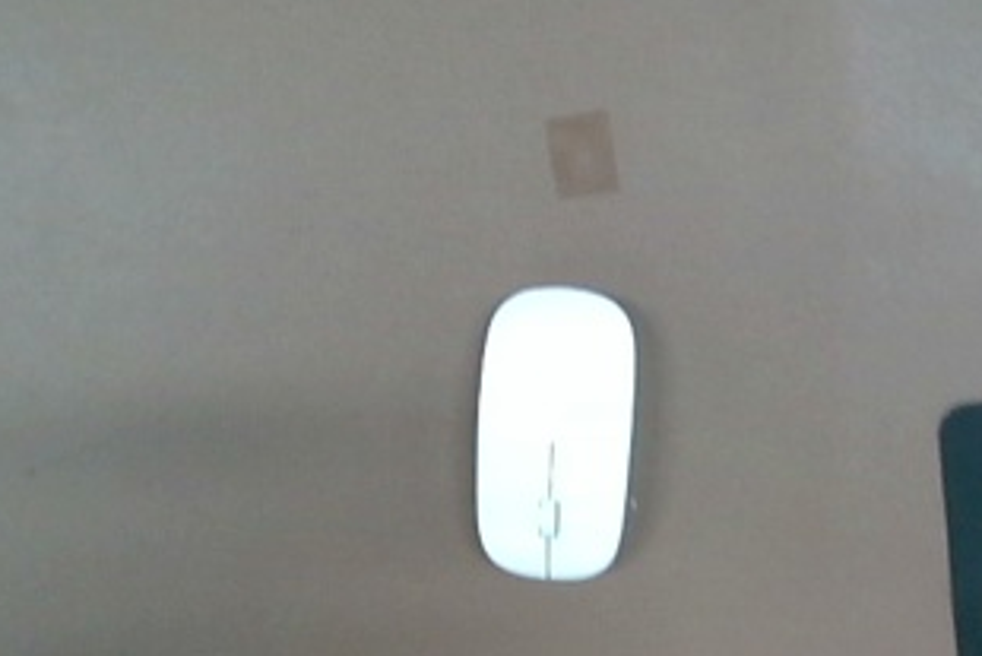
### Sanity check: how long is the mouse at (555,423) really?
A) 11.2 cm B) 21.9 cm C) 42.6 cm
A) 11.2 cm

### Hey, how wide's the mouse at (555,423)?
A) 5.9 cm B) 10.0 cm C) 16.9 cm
A) 5.9 cm

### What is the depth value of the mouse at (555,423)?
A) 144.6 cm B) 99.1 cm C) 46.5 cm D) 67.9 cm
C) 46.5 cm

